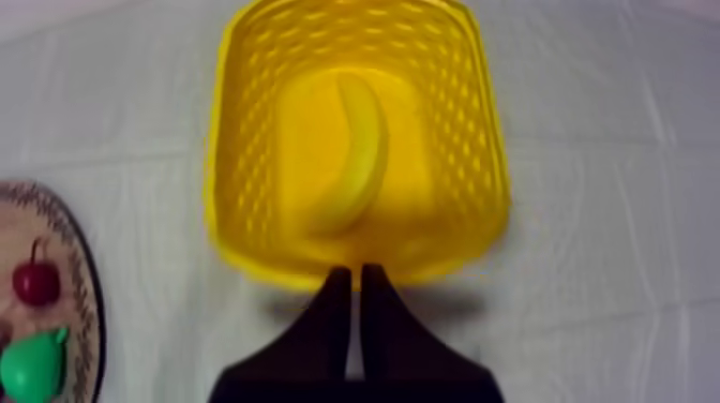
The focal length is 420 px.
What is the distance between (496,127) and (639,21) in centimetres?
34.0

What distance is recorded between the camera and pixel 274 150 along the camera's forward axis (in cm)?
33.2

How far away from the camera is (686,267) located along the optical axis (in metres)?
0.334

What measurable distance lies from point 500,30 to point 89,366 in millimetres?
507

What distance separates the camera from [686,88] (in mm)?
379

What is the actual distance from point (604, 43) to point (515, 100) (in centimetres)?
14.9

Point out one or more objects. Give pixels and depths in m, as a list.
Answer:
- board (86,279): 0.307 m
- yellow basket (241,161): 0.267 m
- banana (354,161): 0.340 m

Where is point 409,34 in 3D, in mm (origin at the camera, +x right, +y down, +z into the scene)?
(30, -133, 310)

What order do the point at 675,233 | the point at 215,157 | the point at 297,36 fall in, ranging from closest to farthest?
the point at 215,157 < the point at 297,36 < the point at 675,233

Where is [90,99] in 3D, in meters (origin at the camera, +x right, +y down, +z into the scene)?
(-0.295, -0.109, 0.355)

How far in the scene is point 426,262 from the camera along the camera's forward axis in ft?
0.769

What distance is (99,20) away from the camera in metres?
0.376

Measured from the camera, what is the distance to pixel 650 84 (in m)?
0.377

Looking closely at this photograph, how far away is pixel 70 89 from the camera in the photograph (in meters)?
0.357

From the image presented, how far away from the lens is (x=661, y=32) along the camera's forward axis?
1.297ft

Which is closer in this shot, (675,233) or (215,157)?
(215,157)

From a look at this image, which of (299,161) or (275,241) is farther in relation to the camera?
(299,161)

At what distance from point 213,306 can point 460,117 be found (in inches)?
9.60
